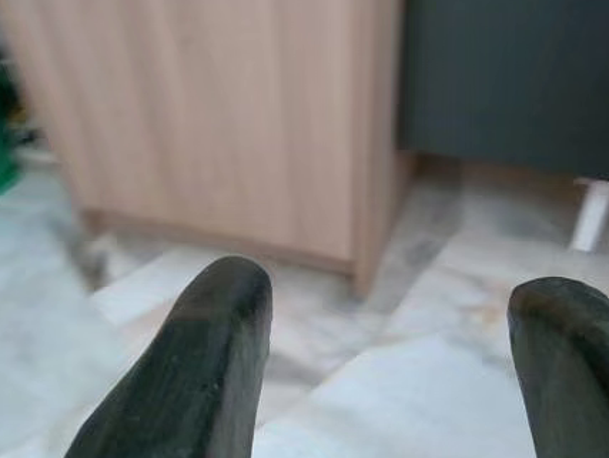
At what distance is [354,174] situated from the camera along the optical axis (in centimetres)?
82.4

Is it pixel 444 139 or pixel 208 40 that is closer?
pixel 208 40

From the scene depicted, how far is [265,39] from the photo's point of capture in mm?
749

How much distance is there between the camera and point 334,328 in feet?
3.041

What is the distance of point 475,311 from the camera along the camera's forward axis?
0.939 meters

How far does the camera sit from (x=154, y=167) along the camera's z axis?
95.1 centimetres

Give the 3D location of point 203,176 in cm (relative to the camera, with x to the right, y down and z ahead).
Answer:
(-15.5, -8.1, 92.6)

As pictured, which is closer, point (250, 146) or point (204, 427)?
point (204, 427)

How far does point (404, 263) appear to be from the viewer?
1041mm

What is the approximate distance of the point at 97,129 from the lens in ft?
3.094

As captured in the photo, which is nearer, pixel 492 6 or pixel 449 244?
pixel 492 6

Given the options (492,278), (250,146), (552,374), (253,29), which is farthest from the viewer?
(492,278)

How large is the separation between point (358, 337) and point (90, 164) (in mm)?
524

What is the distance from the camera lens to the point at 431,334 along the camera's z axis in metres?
0.908

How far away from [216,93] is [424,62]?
0.304 meters

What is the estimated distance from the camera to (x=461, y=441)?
76.5 centimetres

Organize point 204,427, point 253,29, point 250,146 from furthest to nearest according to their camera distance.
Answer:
point 250,146 → point 253,29 → point 204,427

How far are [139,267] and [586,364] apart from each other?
1.045 metres

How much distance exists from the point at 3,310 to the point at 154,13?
0.551m

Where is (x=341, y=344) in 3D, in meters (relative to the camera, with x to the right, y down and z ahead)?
(0.059, 0.181, 0.903)

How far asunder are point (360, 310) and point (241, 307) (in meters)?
0.886

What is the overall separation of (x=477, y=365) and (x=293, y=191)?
0.383m

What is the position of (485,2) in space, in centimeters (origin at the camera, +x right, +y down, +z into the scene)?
(24.7, -30.8, 79.0)
